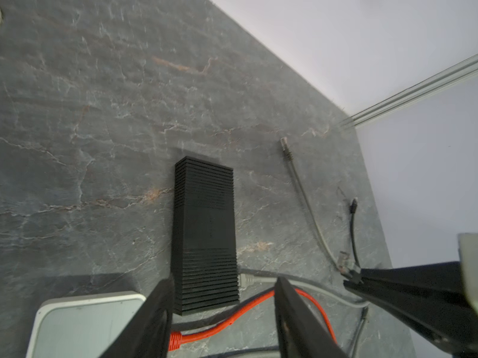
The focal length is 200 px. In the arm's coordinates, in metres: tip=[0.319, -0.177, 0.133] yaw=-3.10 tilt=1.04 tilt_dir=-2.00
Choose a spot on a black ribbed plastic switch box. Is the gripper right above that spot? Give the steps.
Black ribbed plastic switch box: pixel (203, 249)
Spot straight below the gripper: (137, 282)
Gap right in the picture ≈ 0.052 m
Gap up in the picture ≈ 0.028 m
Picture right, in the arm's axes = (cos(yaw), sin(yaw)) = (cos(-3.10), sin(-3.10)) = (-0.999, -0.042)
Picture up, in the arm's axes = (-sin(yaw), cos(yaw)) = (0.042, -0.999)
Move = gap right · picture right + gap up · picture up = 0.052 · (-0.999, -0.042) + 0.028 · (0.042, -0.999) = (-0.051, -0.030) m
Target = tip + move = (0.319, -0.177) + (-0.051, -0.030) = (0.268, -0.207) m
Distance to move = √((-0.051)² + (-0.030)²) = 0.059 m
Lined up (within 0.02 m)? 0.059 ≥ 0.02, so no
